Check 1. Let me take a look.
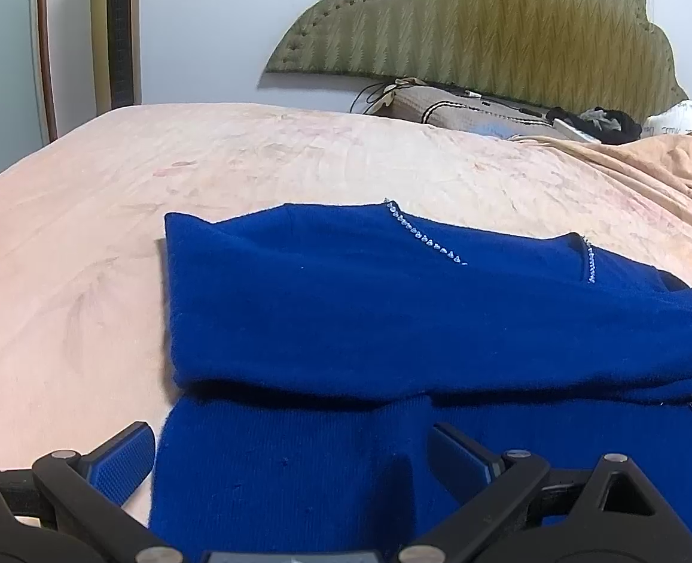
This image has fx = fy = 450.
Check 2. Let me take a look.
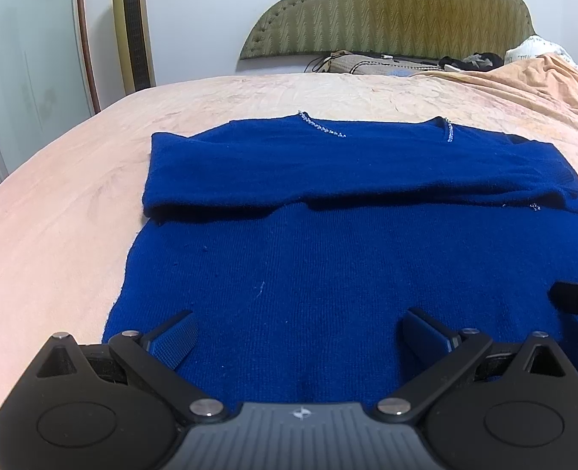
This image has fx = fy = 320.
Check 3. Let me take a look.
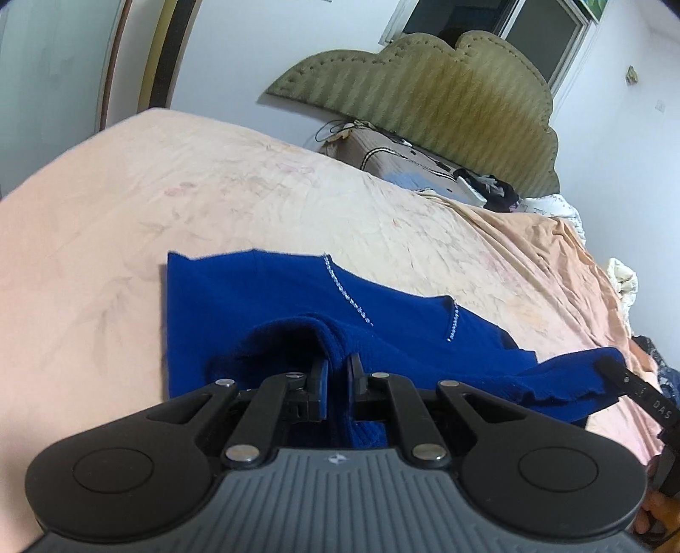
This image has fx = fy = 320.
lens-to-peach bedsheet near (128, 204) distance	30.7cm
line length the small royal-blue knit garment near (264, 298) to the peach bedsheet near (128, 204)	20.8cm
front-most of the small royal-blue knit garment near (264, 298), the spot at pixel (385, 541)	the spot at pixel (385, 541)
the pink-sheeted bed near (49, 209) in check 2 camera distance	24.0cm
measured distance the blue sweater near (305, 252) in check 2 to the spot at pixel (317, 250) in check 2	0.7cm
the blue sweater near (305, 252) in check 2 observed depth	17.2cm
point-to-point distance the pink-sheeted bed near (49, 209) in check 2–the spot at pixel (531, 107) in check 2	81.9cm
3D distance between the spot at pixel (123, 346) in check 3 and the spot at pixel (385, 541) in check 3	23.6cm
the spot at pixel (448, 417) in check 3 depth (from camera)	8.0cm
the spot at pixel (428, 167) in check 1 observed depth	50.5cm
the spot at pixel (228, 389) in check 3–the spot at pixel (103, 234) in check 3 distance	28.4cm
